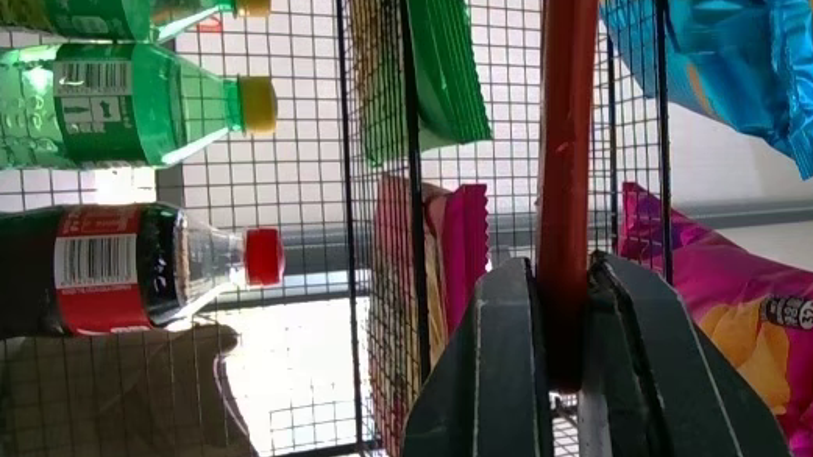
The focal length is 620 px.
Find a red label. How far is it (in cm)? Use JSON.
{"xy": [95, 270], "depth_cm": 26.3}
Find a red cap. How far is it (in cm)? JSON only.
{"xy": [266, 251], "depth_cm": 29.9}
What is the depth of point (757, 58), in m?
0.274
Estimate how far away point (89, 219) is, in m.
0.270
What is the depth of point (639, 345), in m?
0.073
